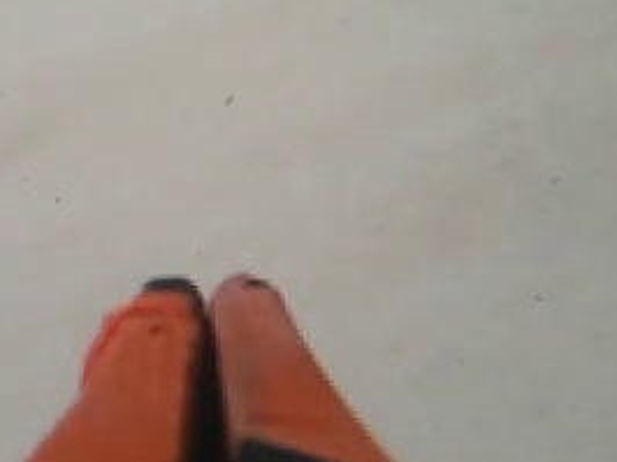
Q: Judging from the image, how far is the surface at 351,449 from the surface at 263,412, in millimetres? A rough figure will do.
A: 8 mm
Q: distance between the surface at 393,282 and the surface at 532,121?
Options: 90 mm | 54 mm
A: 90 mm
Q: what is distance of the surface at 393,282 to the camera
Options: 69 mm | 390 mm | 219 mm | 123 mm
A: 390 mm
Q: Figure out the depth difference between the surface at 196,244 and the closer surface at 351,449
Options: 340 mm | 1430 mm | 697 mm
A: 340 mm
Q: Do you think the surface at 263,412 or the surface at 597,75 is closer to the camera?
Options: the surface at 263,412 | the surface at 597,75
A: the surface at 263,412
